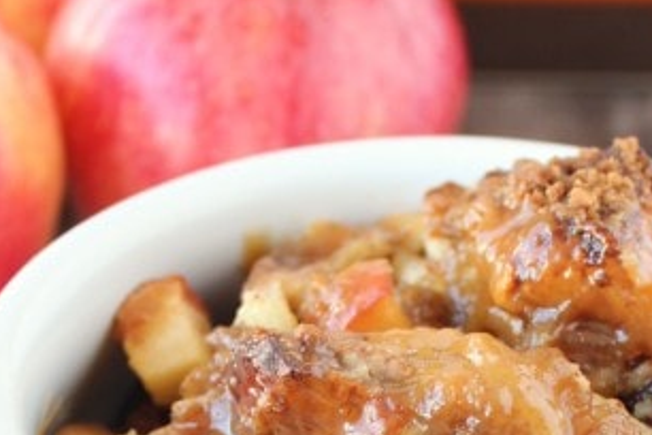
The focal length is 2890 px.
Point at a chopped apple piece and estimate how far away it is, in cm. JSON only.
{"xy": [163, 335], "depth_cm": 36.5}
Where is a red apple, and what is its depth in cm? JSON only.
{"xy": [248, 43], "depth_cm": 48.5}
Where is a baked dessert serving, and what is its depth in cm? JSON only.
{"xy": [476, 421], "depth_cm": 33.5}
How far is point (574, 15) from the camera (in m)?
0.575
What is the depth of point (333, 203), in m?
0.388
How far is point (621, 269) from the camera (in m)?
0.350
